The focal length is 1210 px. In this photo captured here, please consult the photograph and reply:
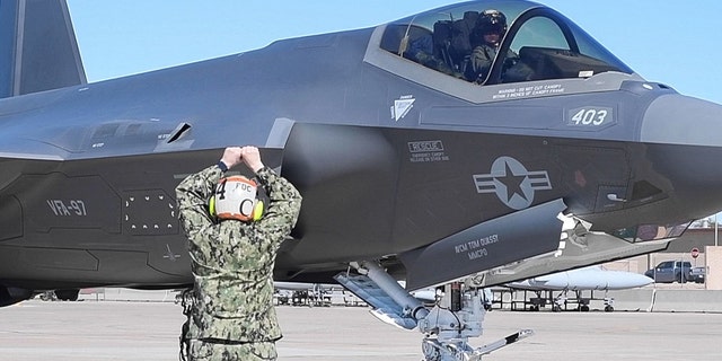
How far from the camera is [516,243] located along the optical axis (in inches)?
324

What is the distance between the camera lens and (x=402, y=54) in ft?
29.8

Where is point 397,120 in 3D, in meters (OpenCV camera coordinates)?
(0.26, -0.44, 8.73)

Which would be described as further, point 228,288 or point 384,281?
point 384,281

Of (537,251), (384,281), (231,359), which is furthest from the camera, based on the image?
(384,281)

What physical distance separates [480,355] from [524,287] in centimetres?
3430

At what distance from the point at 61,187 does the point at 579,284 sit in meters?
36.2

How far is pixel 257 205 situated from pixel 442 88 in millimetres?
2605

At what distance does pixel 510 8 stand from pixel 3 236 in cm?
491

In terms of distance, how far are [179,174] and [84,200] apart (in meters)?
1.14

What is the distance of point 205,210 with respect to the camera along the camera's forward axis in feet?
21.6

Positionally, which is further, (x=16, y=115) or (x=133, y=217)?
(x=16, y=115)

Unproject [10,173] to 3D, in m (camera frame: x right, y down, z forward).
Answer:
(-2.92, -0.06, 10.08)

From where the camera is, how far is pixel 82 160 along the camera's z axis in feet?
32.5

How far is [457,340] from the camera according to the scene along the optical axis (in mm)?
9336

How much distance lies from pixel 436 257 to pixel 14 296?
16.4 feet

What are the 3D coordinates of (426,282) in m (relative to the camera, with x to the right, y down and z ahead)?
(0.48, 0.74, 8.71)

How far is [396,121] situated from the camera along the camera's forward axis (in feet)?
28.7

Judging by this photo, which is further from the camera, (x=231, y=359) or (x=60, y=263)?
(x=60, y=263)

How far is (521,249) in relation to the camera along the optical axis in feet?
26.8

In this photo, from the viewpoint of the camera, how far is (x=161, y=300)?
195ft

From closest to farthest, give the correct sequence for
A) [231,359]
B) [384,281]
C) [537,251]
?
[231,359]
[537,251]
[384,281]

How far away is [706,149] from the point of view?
7535mm
